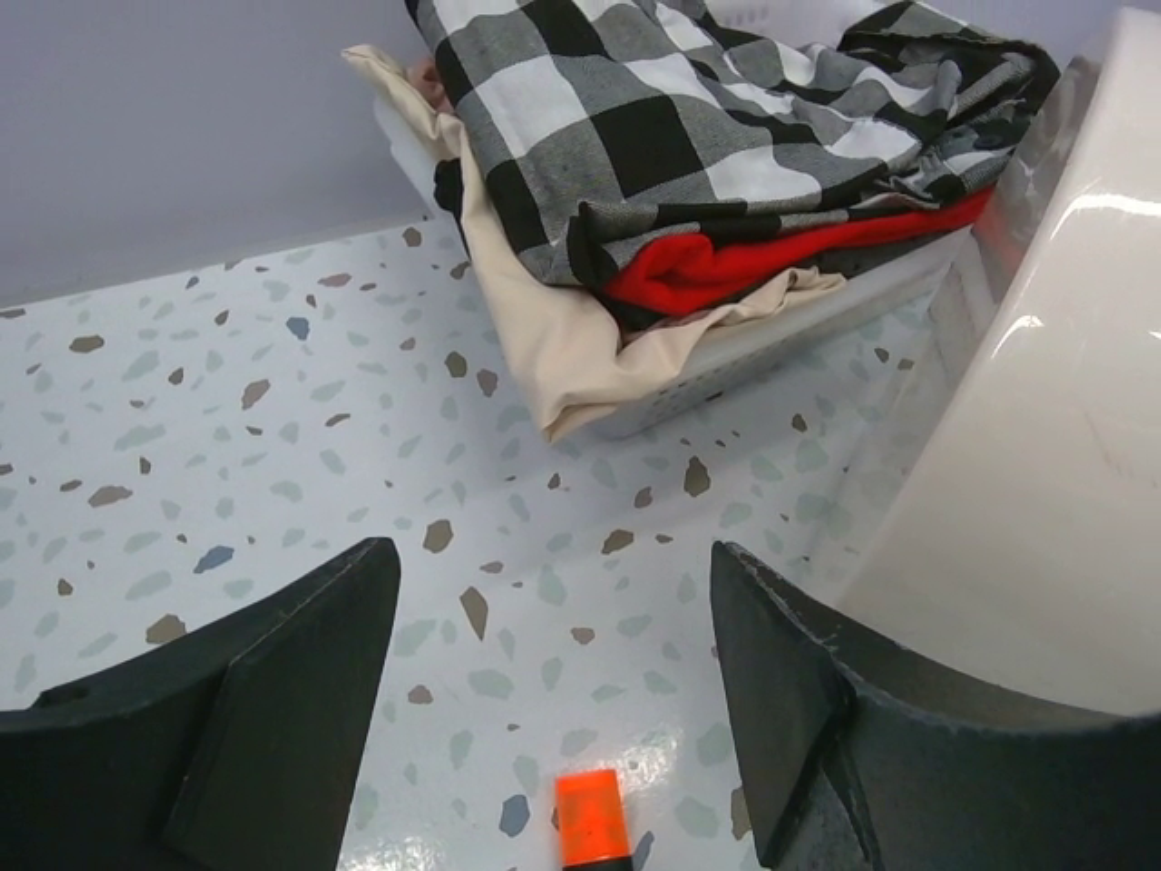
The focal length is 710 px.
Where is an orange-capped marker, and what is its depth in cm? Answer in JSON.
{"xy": [594, 835], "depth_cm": 27.5}
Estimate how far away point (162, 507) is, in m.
0.362
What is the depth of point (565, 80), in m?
0.315
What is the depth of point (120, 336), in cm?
42.3
